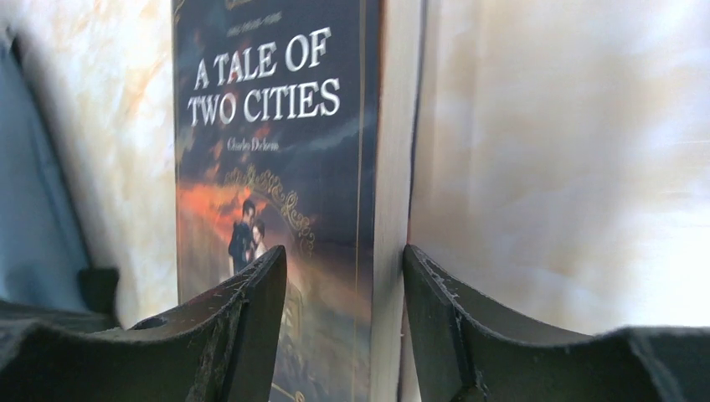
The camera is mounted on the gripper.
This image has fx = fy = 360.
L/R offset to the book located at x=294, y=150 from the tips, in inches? 0.8 inches left
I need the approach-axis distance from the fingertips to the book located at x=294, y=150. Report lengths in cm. 2.9 centimeters
